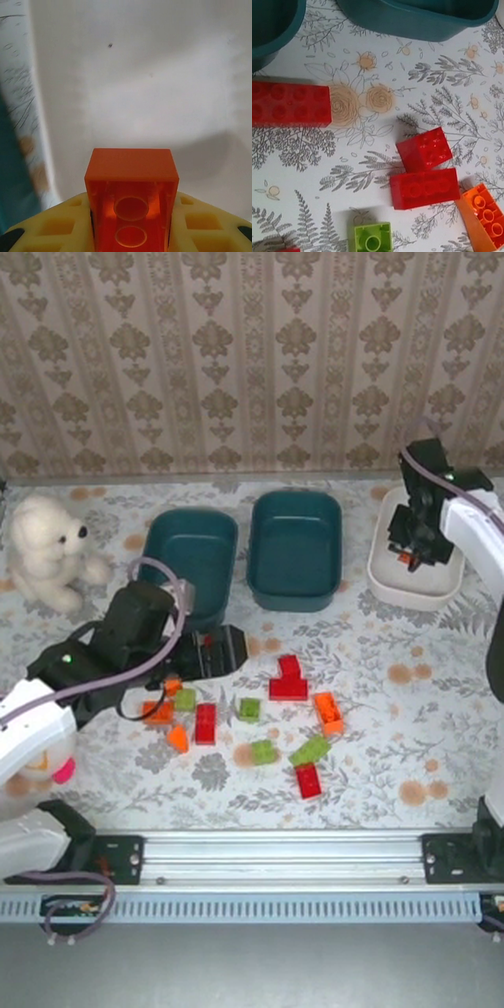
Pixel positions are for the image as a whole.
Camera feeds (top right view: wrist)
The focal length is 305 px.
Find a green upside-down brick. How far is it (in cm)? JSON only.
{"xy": [372, 243], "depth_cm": 25.2}
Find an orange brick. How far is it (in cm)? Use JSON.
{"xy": [488, 217], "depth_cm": 30.8}
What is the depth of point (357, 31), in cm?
29.4
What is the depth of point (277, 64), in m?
0.252
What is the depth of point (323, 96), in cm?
24.9
